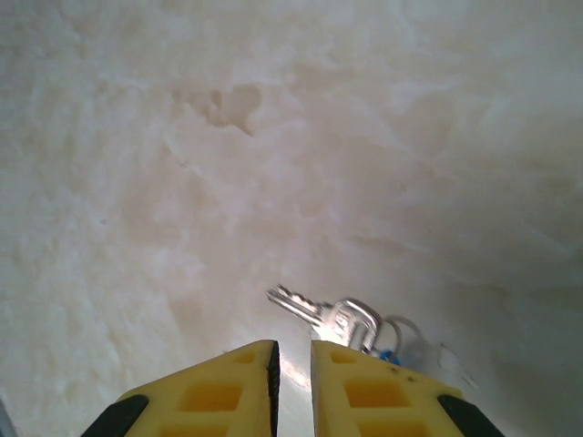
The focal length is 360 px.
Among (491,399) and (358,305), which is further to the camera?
(358,305)

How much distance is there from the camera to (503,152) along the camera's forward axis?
0.124 metres

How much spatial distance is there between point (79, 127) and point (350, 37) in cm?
23.4

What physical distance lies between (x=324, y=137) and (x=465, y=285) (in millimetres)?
85

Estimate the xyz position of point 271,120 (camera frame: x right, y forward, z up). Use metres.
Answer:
(-0.010, 0.181, 0.051)

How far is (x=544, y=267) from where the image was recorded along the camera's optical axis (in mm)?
112

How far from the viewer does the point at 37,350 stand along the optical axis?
0.267 meters

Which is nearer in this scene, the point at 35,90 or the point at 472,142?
the point at 472,142

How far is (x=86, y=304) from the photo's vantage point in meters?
0.242

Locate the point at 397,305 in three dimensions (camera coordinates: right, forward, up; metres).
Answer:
(0.040, 0.135, -0.031)

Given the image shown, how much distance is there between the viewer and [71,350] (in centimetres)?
24.3

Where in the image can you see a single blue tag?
(387, 353)

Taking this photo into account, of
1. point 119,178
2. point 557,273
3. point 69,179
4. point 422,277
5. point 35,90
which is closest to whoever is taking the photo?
point 557,273

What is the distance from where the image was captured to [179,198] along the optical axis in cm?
20.9

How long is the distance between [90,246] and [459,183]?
0.239m

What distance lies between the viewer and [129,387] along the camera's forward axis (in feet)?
0.678

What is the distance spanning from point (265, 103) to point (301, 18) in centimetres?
4.6

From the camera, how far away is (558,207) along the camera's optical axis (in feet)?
0.370
